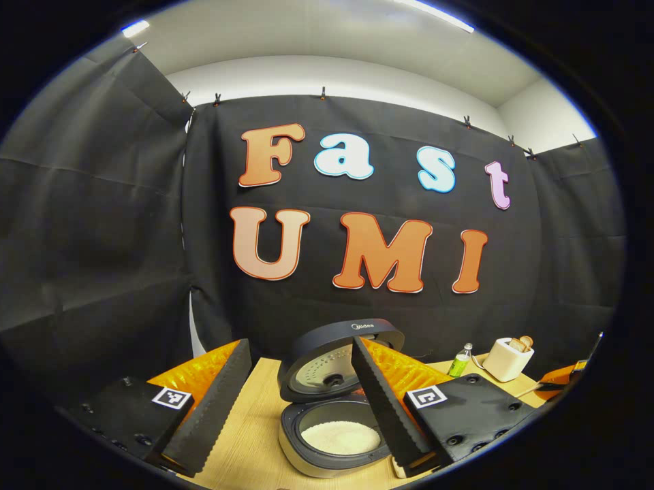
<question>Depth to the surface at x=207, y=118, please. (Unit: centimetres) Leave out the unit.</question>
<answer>82.0</answer>
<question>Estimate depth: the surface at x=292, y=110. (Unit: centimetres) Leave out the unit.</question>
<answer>83.3</answer>
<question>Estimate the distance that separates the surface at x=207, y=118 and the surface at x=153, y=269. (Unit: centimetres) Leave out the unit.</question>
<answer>89.1</answer>
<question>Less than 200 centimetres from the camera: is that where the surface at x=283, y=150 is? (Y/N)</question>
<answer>Y</answer>
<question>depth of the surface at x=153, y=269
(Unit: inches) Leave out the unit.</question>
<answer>24.8</answer>
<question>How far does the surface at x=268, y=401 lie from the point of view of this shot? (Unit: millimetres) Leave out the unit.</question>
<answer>503</answer>
